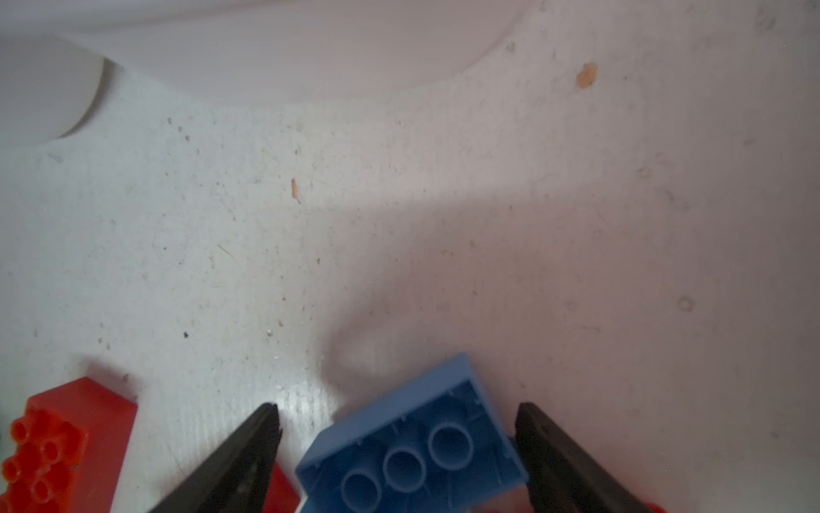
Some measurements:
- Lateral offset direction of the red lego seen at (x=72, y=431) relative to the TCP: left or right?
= left
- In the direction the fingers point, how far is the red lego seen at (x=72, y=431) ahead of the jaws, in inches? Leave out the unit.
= 0.4
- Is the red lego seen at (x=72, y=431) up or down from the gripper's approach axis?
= down
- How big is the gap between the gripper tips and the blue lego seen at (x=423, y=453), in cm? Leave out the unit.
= 1.5
